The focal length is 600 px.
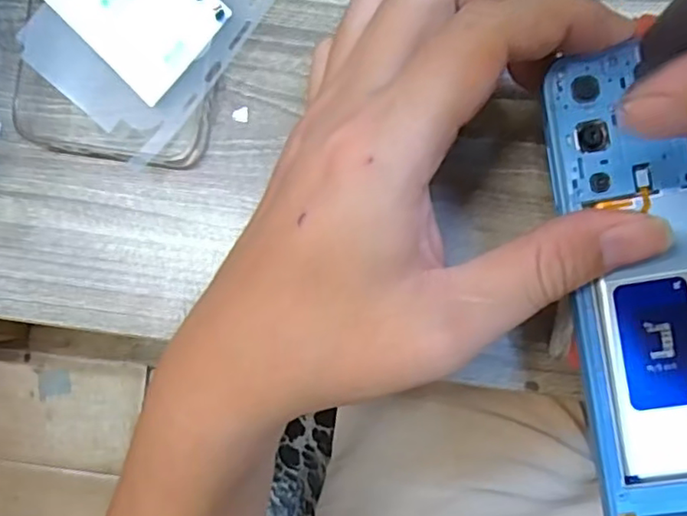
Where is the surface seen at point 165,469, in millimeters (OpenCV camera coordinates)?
(-62, 74, 203)

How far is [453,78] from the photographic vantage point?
0.539 ft

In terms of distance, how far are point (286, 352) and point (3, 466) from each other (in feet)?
3.564

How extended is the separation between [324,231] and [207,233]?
0.093m

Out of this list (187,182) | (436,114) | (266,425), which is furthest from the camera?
(187,182)

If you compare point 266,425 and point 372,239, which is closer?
point 372,239

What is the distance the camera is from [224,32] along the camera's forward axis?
0.244 m

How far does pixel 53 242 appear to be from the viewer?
0.833 ft

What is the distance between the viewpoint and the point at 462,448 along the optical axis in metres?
0.361

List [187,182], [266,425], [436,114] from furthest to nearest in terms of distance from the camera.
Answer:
1. [187,182]
2. [266,425]
3. [436,114]

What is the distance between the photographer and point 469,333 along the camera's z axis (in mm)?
168

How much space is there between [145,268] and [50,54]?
9.4 centimetres

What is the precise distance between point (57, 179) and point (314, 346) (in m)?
0.147

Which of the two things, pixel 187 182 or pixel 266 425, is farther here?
pixel 187 182

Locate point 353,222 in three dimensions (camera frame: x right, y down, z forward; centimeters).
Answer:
(0.3, -0.9, 16.6)

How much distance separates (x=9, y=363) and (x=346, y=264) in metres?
1.041

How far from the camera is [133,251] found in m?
0.251

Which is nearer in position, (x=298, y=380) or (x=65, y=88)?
(x=298, y=380)

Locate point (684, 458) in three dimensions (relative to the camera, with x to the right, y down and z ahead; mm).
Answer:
(104, 61, 179)

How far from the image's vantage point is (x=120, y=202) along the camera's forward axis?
253 millimetres

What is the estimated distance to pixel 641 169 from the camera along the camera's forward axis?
189 millimetres

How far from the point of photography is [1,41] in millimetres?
264
